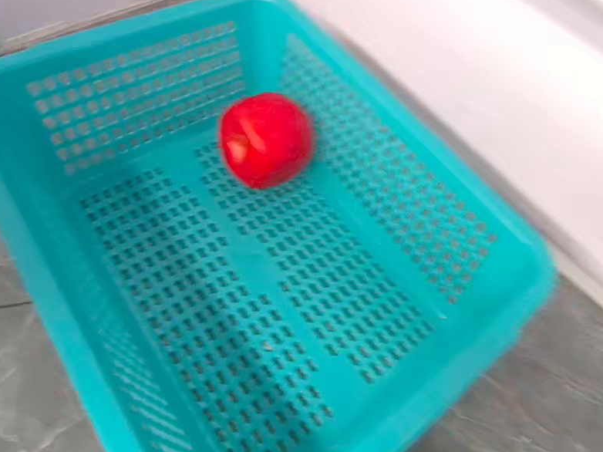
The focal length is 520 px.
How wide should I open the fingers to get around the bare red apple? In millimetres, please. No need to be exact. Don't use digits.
Seventy-seven millimetres.
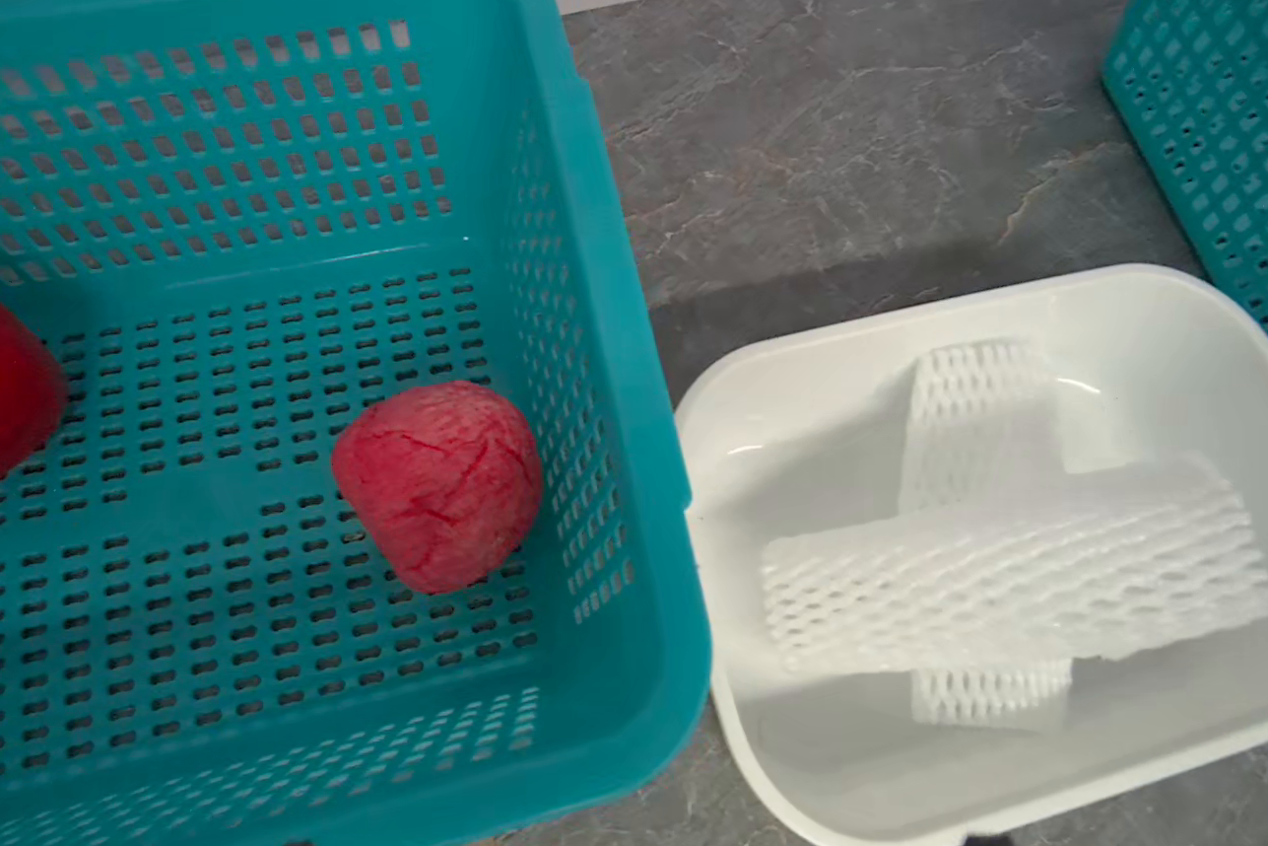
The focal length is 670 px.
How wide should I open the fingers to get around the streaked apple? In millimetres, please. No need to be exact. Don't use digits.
Sixty-five millimetres.
